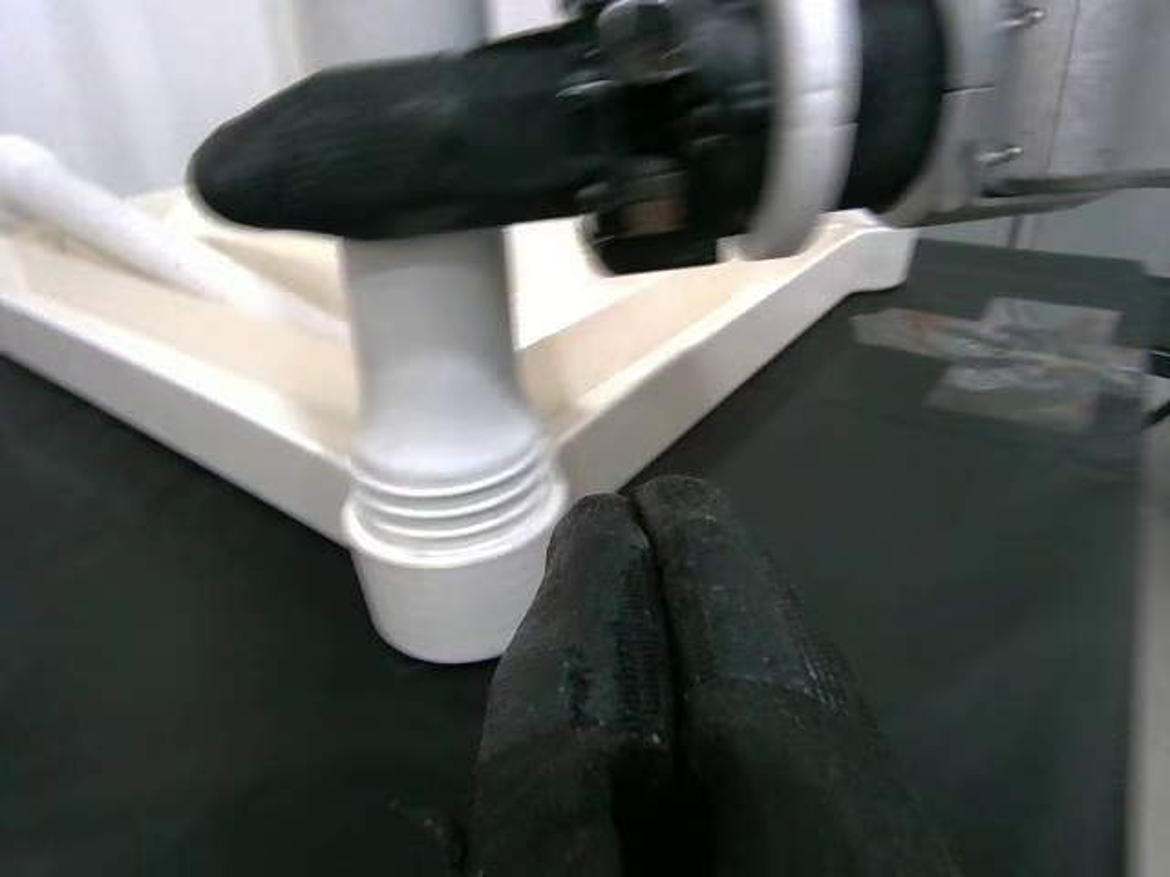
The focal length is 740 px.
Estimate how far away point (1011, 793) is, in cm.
14.7
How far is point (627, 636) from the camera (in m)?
0.06
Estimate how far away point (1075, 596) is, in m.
0.20
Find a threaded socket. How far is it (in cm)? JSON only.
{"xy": [448, 494], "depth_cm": 15.2}
